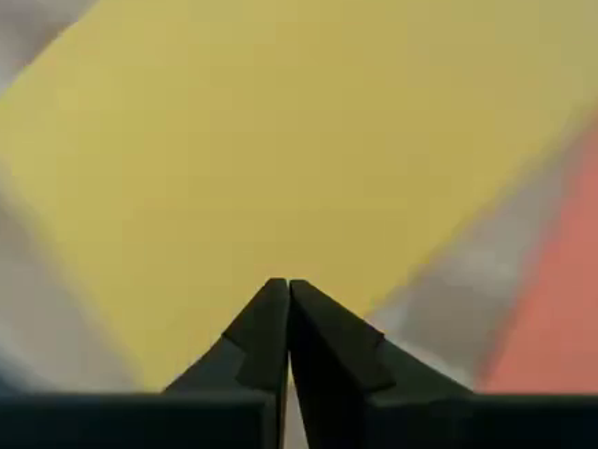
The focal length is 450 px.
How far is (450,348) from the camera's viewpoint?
19.5 centimetres

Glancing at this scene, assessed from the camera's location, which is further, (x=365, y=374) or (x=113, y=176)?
(x=113, y=176)

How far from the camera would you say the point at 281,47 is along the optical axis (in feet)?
0.753

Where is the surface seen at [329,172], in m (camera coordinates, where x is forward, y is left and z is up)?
(0.215, -0.014, 0.025)

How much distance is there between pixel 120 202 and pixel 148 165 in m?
0.025

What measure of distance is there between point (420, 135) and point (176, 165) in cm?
12.0

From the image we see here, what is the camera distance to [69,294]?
0.219 metres

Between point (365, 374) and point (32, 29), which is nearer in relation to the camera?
point (365, 374)

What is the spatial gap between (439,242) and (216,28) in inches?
6.27

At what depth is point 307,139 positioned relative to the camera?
21.9 cm

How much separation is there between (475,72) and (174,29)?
156 mm

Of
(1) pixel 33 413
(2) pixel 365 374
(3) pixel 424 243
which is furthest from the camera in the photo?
(3) pixel 424 243

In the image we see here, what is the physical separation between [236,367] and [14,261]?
8.64 inches

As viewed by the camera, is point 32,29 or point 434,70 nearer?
point 434,70

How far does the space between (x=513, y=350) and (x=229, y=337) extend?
6.25 inches

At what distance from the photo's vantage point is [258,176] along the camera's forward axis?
0.218 m

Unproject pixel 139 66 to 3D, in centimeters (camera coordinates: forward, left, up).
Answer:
(23.7, 8.8, 8.7)

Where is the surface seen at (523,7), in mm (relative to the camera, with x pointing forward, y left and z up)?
(218, -104, 101)

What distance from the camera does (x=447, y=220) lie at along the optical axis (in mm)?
204

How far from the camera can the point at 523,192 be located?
203 mm

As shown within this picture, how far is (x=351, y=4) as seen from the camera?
0.751 feet

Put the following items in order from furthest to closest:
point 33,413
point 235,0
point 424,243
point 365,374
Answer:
point 235,0, point 424,243, point 365,374, point 33,413

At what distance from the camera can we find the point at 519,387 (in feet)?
0.616
